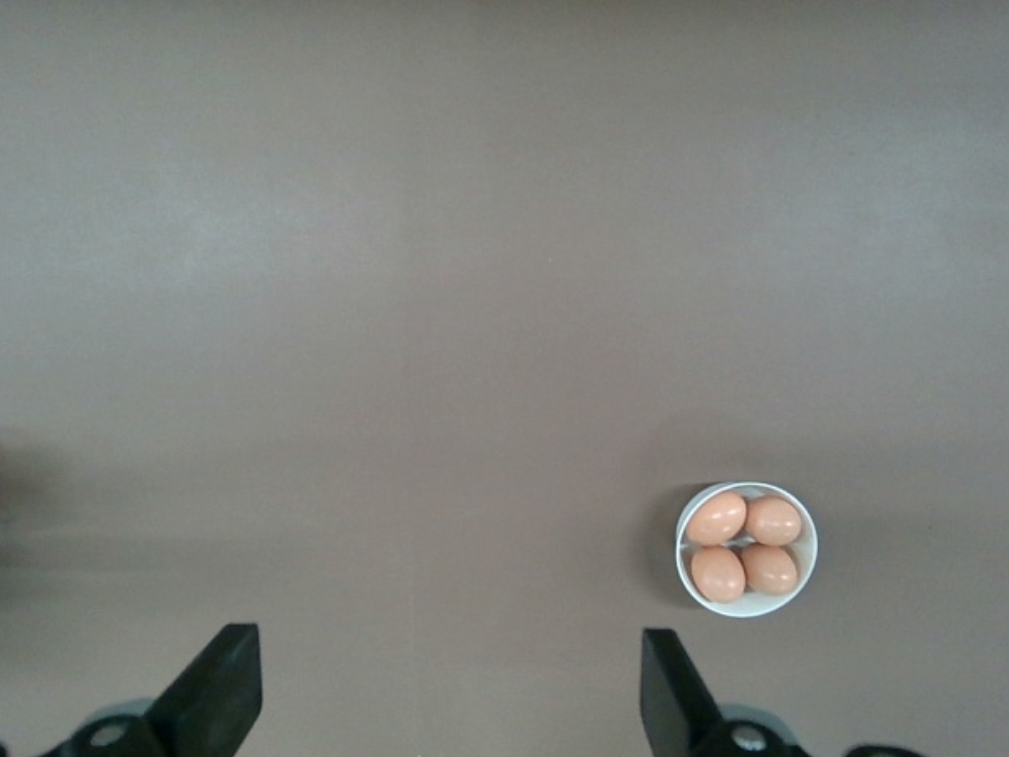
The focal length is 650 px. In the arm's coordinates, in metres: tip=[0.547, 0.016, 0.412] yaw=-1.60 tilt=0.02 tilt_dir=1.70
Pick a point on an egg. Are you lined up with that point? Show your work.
Egg: at (717, 521)
Where the gripper would land: (492, 417)
Offset right in the image ≈ 0.187 m
Offset up in the image ≈ -0.085 m
Image right, in the arm's axes = (cos(yaw), sin(yaw)) = (cos(-1.60), sin(-1.60)) = (-0.029, -1.000)
Image up, in the arm's axes = (-sin(yaw), cos(yaw)) = (1.000, -0.029)
Move = offset right × image right + offset up × image up = 0.187 × (-0.029, -1.000) + (-0.085) × (1.000, -0.029) = (-0.090, -0.185) m
Target = tip + move = (0.547, 0.016) + (-0.090, -0.185) = (0.457, -0.169) m
Distance to move = √((-0.090)² + (-0.185)²) = 0.206 m
Lined up (within 0.02 m)? 0.206 ≥ 0.02, so no
